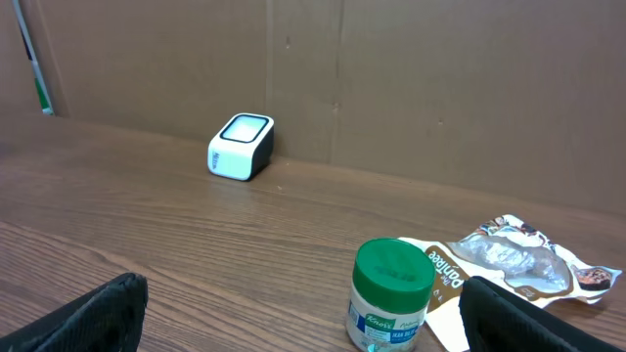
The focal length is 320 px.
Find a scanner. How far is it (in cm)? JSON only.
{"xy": [241, 147], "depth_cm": 55.4}
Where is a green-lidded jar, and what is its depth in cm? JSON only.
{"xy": [392, 292], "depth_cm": 23.8}
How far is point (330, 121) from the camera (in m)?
0.633
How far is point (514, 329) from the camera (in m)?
0.073
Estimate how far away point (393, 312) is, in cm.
24.4
